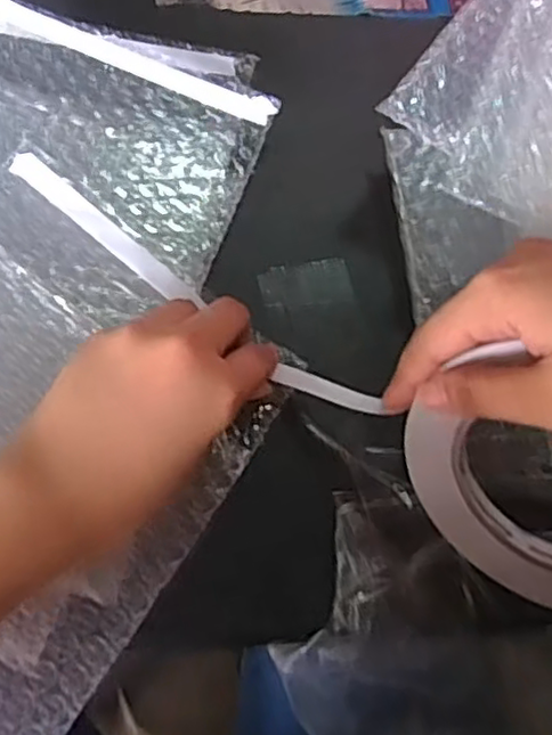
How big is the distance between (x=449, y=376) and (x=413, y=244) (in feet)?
0.360

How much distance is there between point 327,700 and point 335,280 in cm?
19.0

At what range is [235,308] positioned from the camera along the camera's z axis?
1.037 ft

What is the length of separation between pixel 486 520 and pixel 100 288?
199 millimetres

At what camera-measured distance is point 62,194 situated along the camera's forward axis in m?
0.347

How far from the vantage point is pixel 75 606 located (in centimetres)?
31.3

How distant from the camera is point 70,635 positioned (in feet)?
1.018

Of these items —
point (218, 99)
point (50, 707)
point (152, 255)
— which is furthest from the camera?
point (218, 99)

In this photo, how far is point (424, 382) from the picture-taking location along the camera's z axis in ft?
1.021

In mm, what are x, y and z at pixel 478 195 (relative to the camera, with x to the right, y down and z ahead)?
(92, -82, 344)

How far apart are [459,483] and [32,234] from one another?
0.227m

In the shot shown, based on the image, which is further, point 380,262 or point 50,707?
point 380,262

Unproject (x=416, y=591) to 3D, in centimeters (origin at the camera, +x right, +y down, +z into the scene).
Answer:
(5.7, 9.2, 35.0)

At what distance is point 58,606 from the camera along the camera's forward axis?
0.312 m

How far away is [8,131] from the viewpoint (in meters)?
0.367

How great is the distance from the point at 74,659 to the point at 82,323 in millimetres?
139

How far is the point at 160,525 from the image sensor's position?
33.1 cm

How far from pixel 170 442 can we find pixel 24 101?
223 mm

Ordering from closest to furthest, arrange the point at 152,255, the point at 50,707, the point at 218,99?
1. the point at 50,707
2. the point at 152,255
3. the point at 218,99

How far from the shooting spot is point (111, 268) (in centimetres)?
35.5

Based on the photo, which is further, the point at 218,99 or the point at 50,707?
the point at 218,99

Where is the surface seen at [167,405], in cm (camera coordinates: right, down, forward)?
(-4.2, 1.3, 28.1)
